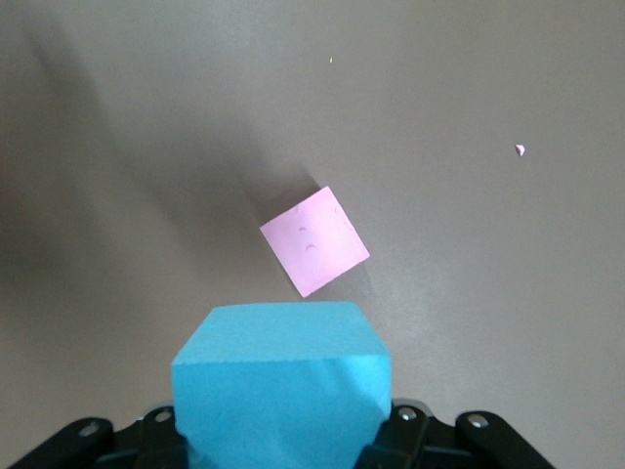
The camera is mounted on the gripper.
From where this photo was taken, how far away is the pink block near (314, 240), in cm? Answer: 28.0 cm.
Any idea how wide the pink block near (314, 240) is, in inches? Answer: 2.4 in.
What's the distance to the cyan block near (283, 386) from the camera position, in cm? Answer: 9.7 cm.
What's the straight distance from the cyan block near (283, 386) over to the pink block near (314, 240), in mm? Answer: 187 mm.
